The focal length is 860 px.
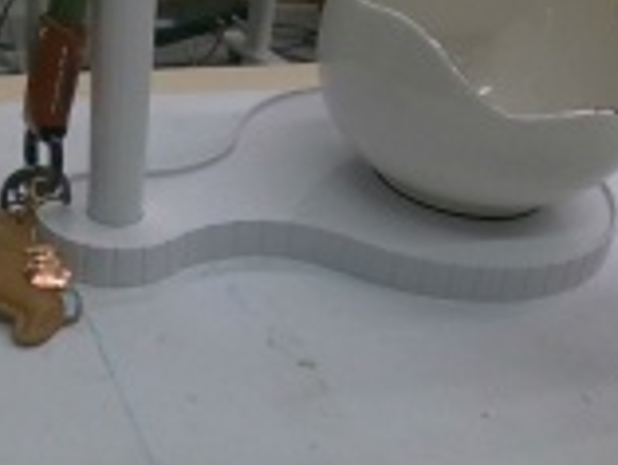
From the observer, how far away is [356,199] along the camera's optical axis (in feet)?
1.13

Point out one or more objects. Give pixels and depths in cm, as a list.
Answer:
- brown gingerbread-shaped charm (9,269): 27.1 cm
- bowl (494,65): 39.7 cm

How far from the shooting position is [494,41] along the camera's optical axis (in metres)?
0.40

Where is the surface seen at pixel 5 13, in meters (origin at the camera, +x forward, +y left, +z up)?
(2.276, 0.823, 0.592)

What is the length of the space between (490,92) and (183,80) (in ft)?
0.62

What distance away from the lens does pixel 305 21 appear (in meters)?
2.66

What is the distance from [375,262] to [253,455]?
10.4 cm

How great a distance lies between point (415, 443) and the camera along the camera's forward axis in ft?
0.82

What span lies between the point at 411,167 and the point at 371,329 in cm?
6.6

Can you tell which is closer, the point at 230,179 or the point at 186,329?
the point at 186,329

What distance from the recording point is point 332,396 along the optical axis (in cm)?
26.2

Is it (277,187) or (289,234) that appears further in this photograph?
(277,187)

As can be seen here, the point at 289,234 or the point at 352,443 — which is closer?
the point at 352,443

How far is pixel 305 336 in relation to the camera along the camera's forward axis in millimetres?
285

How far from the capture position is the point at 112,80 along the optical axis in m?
0.28

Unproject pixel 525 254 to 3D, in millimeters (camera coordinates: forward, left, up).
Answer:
(330, -81, -8)

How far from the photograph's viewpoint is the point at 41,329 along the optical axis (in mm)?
261

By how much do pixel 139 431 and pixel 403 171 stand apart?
14.7cm
